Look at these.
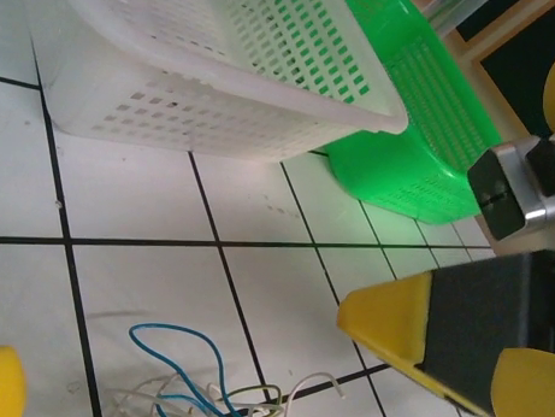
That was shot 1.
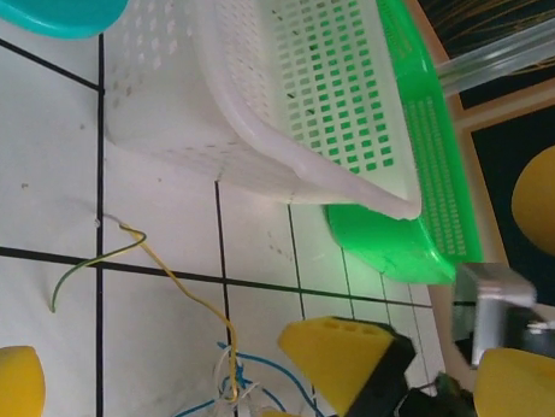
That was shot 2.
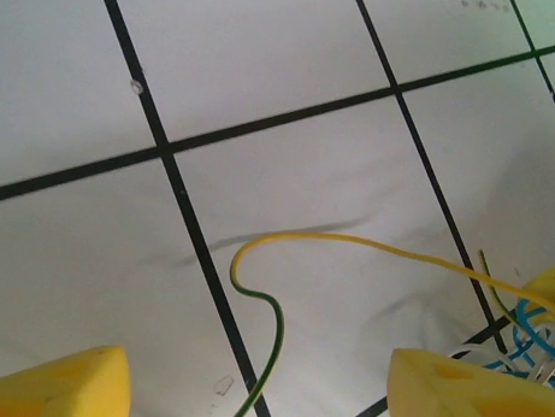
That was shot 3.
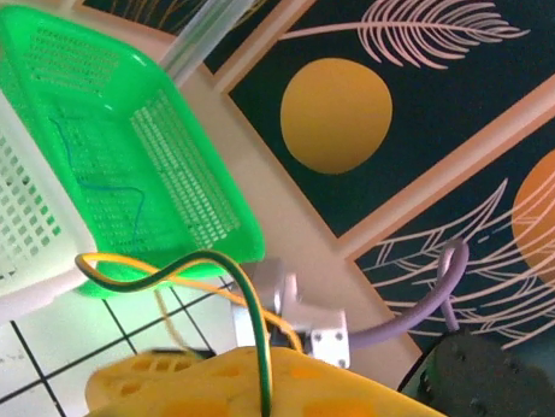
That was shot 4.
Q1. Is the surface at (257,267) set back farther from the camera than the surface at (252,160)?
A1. nope

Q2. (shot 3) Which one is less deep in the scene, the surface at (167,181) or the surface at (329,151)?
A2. the surface at (167,181)

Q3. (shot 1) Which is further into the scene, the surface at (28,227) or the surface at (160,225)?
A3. the surface at (160,225)

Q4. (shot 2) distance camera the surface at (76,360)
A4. roughly 20.8 centimeters

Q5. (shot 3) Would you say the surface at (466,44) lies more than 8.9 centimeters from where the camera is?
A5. yep

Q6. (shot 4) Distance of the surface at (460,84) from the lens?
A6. roughly 65.9 centimeters

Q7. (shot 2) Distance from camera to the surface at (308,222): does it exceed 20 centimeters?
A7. yep

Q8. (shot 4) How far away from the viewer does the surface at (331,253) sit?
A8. roughly 76.3 centimeters

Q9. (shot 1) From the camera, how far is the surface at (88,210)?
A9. roughly 25.0 centimeters

